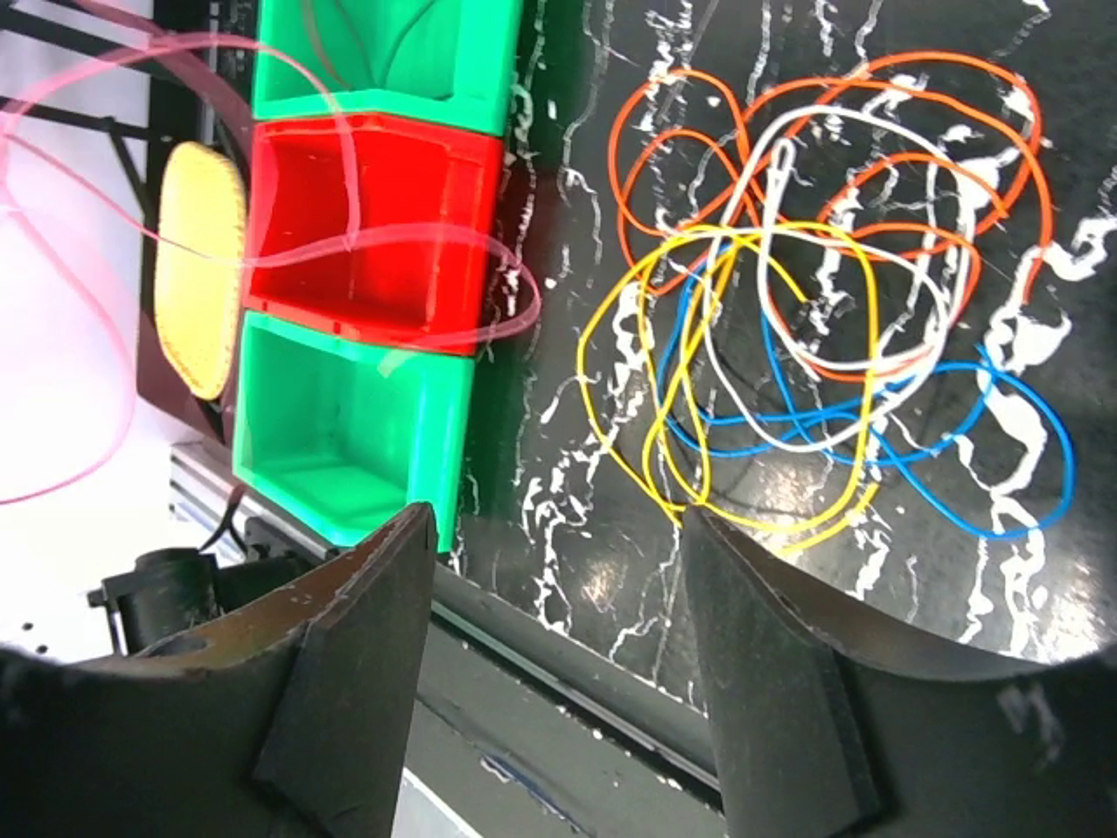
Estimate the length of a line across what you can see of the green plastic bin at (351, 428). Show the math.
Real size ≈ 11.9 cm
Edges: (335, 543), (359, 344)
Size in pixels = √((359 - 335)² + (543 - 344)²) = 200 px
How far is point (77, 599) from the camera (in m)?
0.455
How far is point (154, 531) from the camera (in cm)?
78.2
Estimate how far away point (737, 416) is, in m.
0.303
